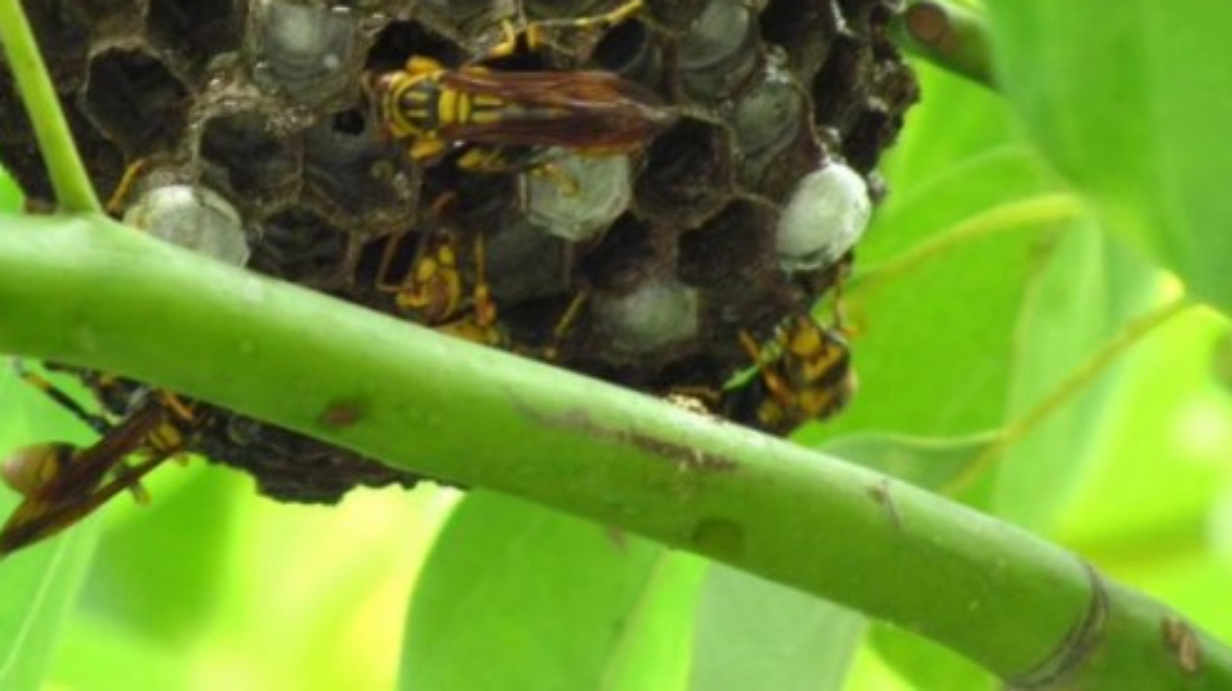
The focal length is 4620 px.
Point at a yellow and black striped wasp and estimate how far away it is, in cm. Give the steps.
Pixel: (514, 106)
Opposite edges: (377, 108), (669, 108)
Apparent size = 669 - 377 = 292 px
True size ~ 1.8 cm
Depth = focal length * true size / apparent size = 4620 * 1.8 / 292 = 28.5 cm
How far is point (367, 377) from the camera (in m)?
0.252
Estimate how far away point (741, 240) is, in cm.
30.1
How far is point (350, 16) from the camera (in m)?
0.294
